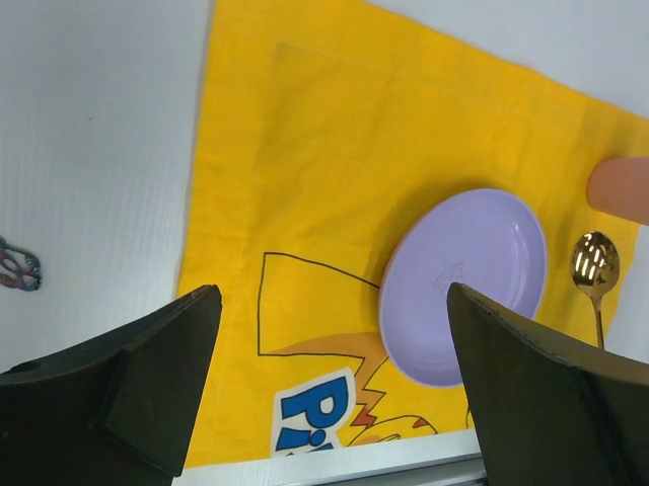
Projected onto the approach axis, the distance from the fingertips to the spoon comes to 0.154 m.
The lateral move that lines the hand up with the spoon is 0.255 m to the right.
